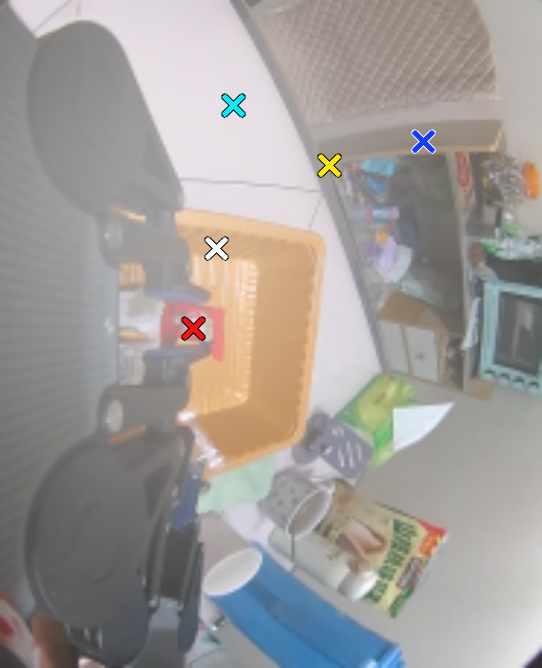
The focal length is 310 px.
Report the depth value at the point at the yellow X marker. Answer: Maybe 80.6 centimetres.
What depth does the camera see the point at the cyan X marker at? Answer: Looks like 25.3 centimetres.
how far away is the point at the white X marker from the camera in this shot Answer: Somewhere near 25.3 centimetres.
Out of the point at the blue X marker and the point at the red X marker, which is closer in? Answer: The point at the red X marker is closest.
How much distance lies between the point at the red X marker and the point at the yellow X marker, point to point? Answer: It comes to 82.6 centimetres.
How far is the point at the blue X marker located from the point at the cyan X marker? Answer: Best guess: 60.0 centimetres.
